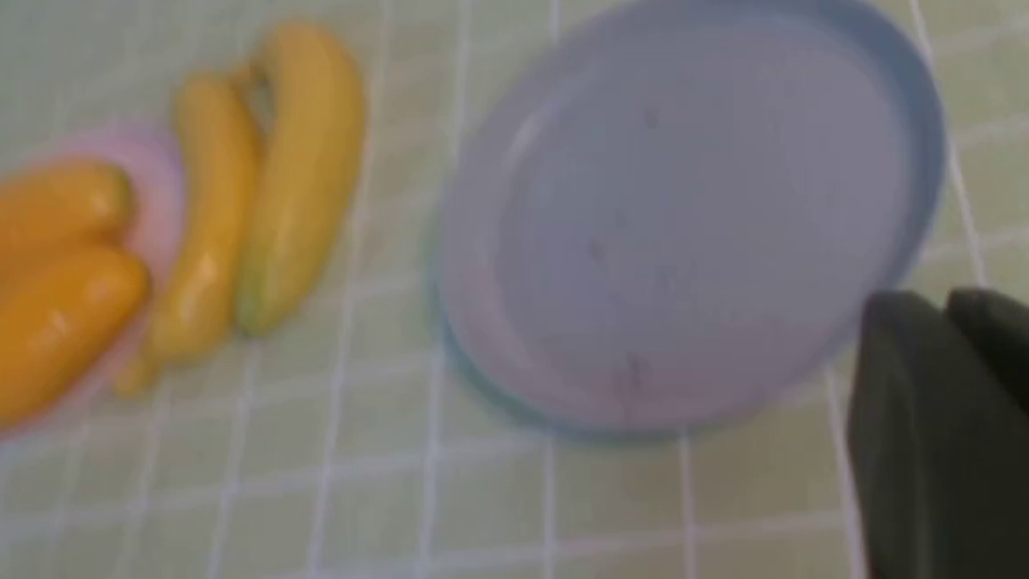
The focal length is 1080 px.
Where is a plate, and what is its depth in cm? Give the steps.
Pixel: (679, 212)
Edges: (507, 401), (866, 6)
Apparent size = sqrt((866 - 507)**2 + (401 - 6)**2) = 534 px
Actual size ~ 19.1 cm
Distance = focal length * actual size / apparent size = 1080 * 19.1 / 534 = 38.6 cm
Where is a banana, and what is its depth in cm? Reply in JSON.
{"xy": [314, 146], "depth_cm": 49.2}
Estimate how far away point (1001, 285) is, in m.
0.326
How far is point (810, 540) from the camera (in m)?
0.318
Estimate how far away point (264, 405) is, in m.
0.463
